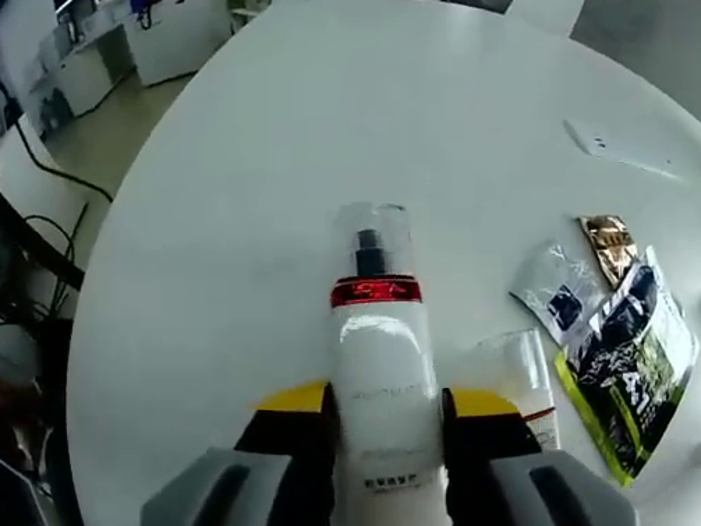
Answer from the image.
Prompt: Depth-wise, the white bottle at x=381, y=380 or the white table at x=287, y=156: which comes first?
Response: Looks like the white bottle.

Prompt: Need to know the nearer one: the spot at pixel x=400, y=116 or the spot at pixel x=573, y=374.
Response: It's the spot at pixel x=573, y=374.

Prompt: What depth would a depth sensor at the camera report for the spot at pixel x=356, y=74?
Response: Somewhere near 26.0cm.

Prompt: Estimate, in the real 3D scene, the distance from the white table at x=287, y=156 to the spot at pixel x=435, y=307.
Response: 14.6cm or so.

